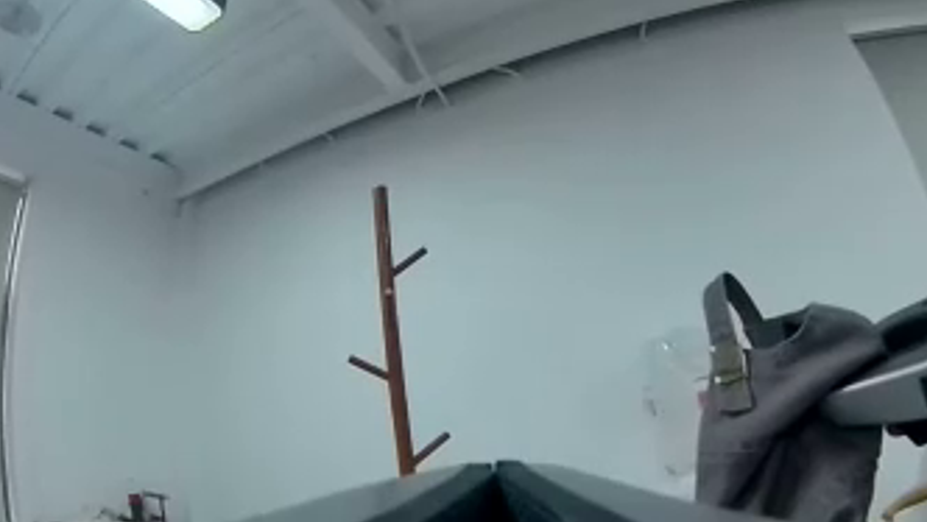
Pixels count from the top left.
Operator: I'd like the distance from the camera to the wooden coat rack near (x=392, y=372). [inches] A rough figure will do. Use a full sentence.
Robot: From the viewpoint of this photo, the wooden coat rack near (x=392, y=372) is 32 inches away.
